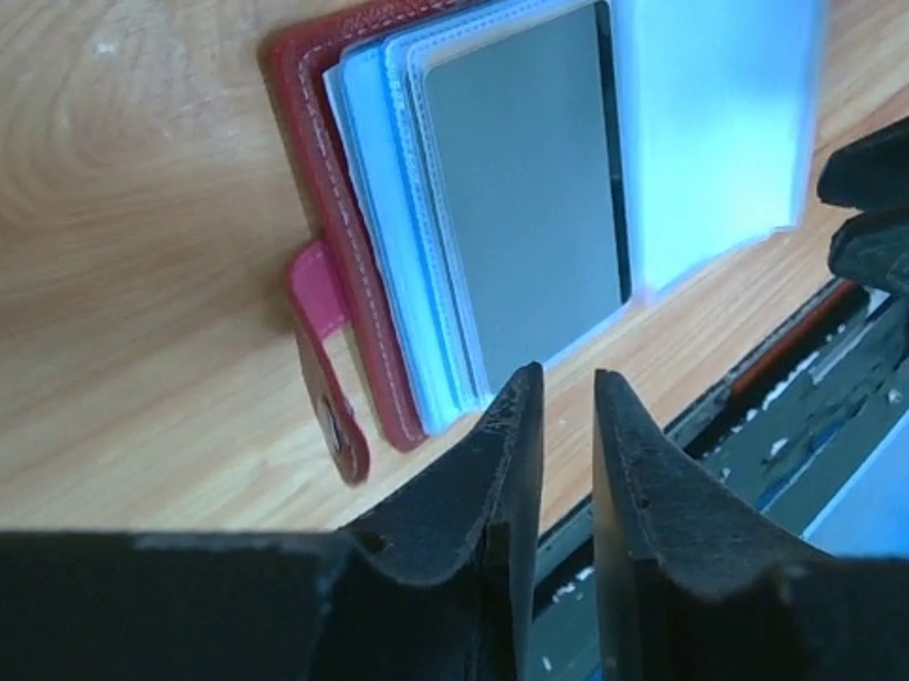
The grey credit card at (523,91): how far in front of the fingers, along the direction the hand points (inches)?
Only counting the approach direction, the grey credit card is forward of the fingertip plane by 2.5 in.

How far should the end effector advance along its axis to be level with the card holder at (334,280) (inches)?
The card holder at (334,280) lies ahead of the gripper tips, along the gripper axis, by 1.1 in.

How far left or right of the fingertips is the grey credit card (inches)?
Taken left-right from the claw, the grey credit card is located 0.4 in left.

